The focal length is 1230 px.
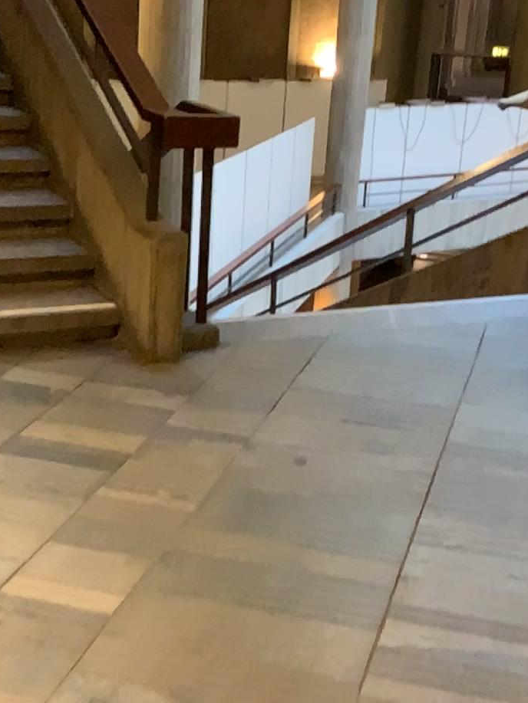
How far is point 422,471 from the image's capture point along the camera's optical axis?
384 cm

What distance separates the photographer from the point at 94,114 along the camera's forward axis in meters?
4.88

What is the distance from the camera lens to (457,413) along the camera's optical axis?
4.35 meters

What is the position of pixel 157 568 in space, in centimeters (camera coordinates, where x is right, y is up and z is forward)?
(-27, -55, 310)

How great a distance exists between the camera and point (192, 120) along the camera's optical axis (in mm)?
4497

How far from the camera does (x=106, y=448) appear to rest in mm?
3829

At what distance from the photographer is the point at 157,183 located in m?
4.70

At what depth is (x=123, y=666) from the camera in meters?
2.65

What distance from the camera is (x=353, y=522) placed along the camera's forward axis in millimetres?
3449

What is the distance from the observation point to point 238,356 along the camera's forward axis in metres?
4.74
